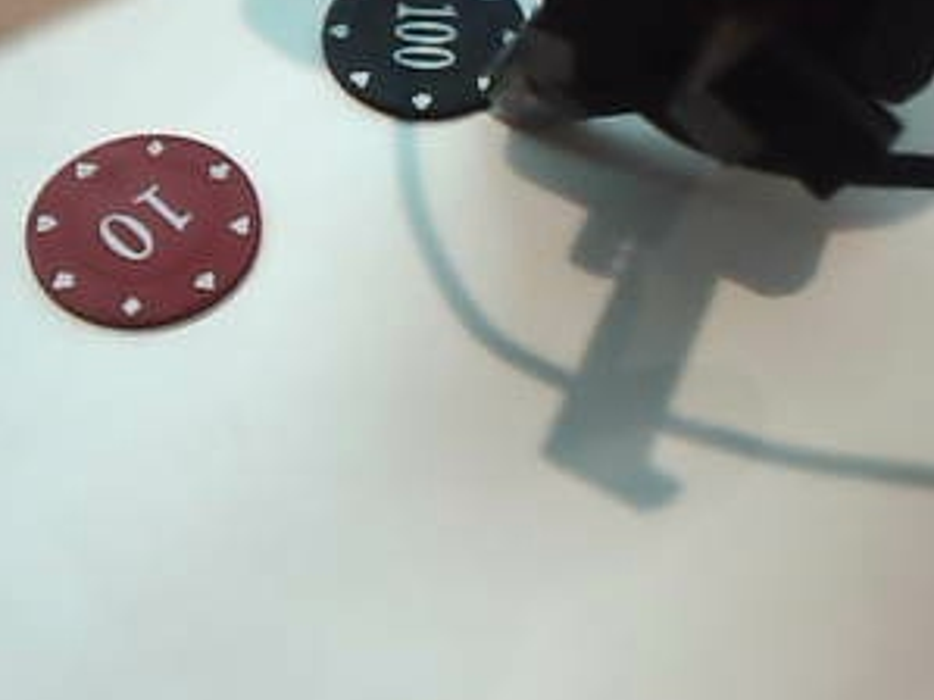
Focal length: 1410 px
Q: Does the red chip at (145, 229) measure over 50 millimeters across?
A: No.
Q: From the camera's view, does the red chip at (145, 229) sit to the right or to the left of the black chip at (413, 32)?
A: Left.
